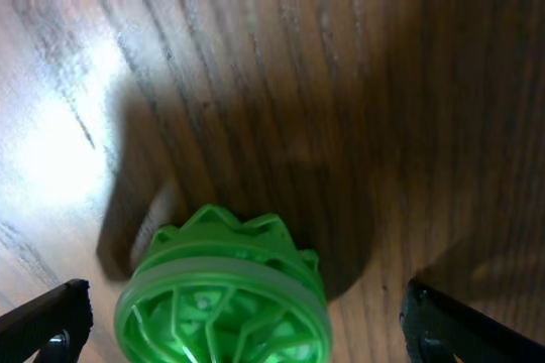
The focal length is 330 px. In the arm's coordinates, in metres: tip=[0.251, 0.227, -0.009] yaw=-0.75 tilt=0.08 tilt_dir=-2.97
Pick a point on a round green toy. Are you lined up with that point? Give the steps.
Round green toy: pixel (222, 303)
Where the gripper would land: (239, 285)
Error right in the image ~ -0.003 m
Error up in the image ~ 0.021 m, after correcting for the viewing angle (in raw pixels, the point is below the landing spot)
Image right, in the arm's axes = (cos(yaw), sin(yaw)) = (cos(-0.75), sin(-0.75)) = (0.732, -0.682)
Image up, in the arm's axes = (-sin(yaw), cos(yaw)) = (0.682, 0.732)
Move = error right * image right + error up * image up = -0.003 * (0.732, -0.682) + 0.021 * (0.682, 0.732) = (0.012, 0.017) m
Goal = tip + move = (0.251, 0.227) + (0.012, 0.017) = (0.263, 0.244) m
Distance to move = sqrt(0.012**2 + 0.017**2) = 0.021 m
Lined up (within 0.02 m)? 0.021 >= 0.02, so no
